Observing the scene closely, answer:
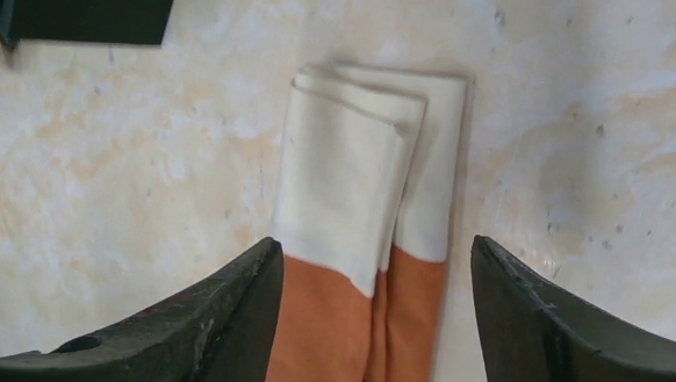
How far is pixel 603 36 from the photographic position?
166mm

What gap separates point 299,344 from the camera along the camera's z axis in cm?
25.4

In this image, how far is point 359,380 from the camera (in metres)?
0.238

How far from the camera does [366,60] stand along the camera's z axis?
0.216 metres

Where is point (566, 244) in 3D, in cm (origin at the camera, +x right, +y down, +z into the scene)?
(8.9, 2.1, 18.8)

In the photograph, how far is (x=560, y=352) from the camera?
7.2cm

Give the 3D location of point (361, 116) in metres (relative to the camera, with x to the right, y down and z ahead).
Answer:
(0.011, -0.033, 0.223)

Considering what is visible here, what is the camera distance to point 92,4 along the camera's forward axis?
233 mm

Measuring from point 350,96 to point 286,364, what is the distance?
5.43 inches

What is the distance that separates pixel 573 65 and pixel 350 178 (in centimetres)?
10.6

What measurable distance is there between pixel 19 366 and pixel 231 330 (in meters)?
0.057

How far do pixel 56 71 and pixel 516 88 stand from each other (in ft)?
0.930

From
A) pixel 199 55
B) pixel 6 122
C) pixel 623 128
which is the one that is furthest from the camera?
pixel 6 122

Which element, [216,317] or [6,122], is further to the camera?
[6,122]

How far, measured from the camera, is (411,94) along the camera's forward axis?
20.9cm

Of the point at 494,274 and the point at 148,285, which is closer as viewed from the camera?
the point at 494,274

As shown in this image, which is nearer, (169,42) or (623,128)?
(623,128)

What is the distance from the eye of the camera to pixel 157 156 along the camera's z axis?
0.297 m

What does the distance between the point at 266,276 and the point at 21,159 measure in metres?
0.317

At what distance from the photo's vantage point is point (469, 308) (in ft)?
0.706

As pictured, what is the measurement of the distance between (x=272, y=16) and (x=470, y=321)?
0.166 meters

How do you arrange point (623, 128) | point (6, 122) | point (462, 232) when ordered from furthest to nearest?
point (6, 122) → point (462, 232) → point (623, 128)

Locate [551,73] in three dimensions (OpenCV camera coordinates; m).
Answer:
(0.079, -0.044, 0.178)
